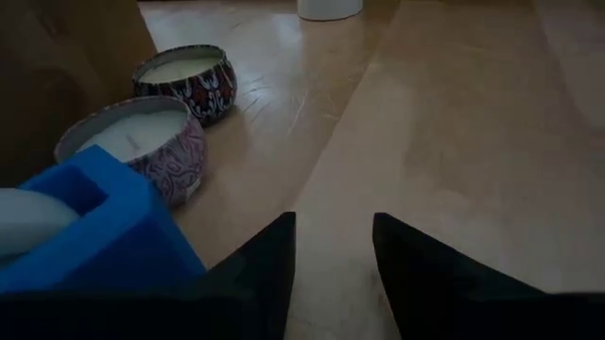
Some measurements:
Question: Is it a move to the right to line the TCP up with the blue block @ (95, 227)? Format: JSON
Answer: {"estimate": false}

